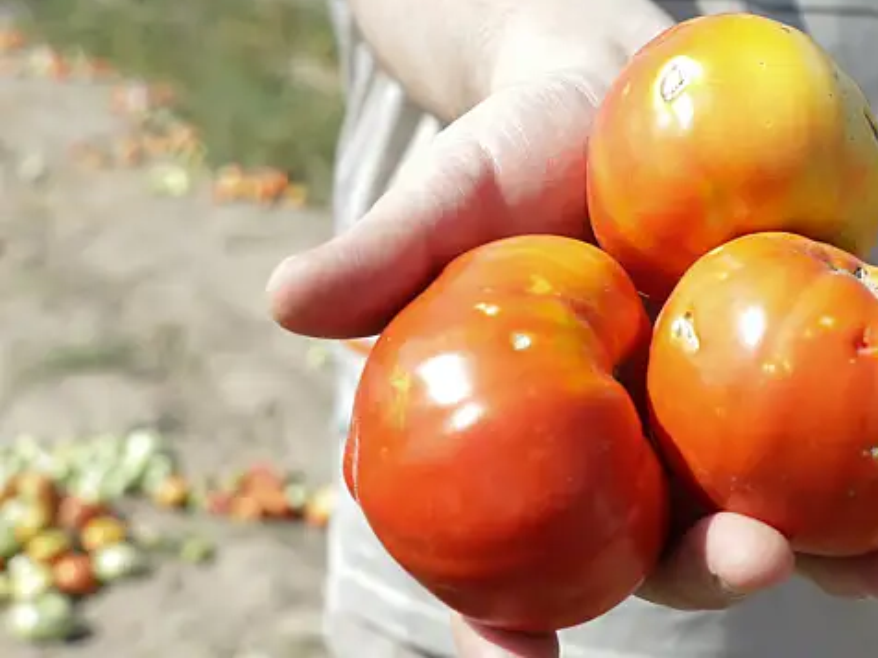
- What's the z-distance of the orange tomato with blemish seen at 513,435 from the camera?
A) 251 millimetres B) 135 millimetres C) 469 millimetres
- C)
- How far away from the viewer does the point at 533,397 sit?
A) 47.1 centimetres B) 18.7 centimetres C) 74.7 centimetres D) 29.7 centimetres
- A)
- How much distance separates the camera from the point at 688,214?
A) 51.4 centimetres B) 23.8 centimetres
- A)
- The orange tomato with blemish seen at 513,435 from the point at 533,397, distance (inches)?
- 0.4 inches.
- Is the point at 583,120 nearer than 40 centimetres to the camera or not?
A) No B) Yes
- A)
